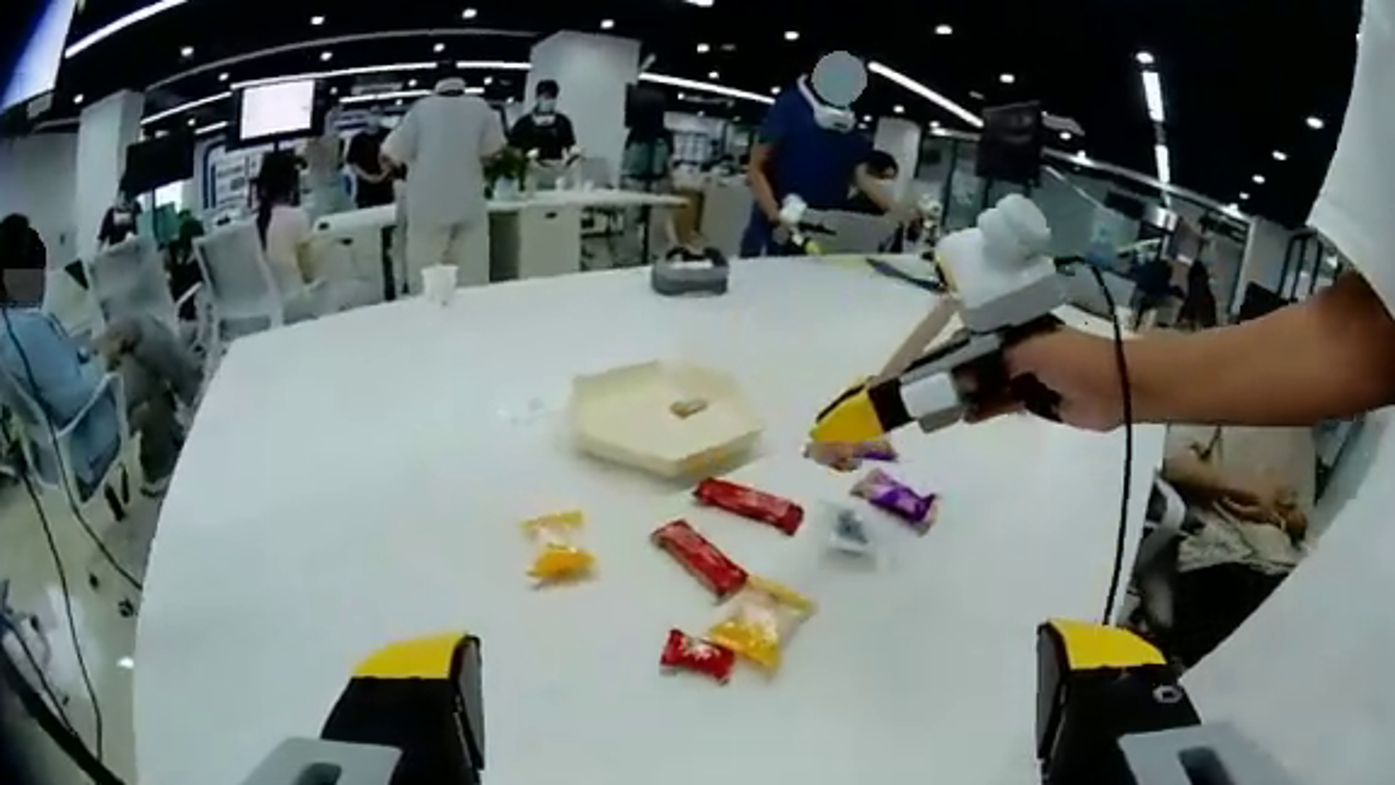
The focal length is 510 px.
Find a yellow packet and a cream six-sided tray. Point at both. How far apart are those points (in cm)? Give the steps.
Yellow packet: at (766, 611), depth ≈ 31.6 cm
Cream six-sided tray: at (674, 420), depth ≈ 56.5 cm
Offset in the image plane ≈ 14.9 cm
Depth offset = 56.5 − 31.6 = 24.9 cm
Distance = √(offset in the image plane² + depth offset²) = √(14.9² + 24.9²) = 29.0 cm
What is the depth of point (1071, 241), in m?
5.020
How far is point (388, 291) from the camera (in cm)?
213.6
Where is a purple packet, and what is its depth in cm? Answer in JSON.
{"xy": [894, 497], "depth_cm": 45.8}
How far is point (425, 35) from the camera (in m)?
3.789
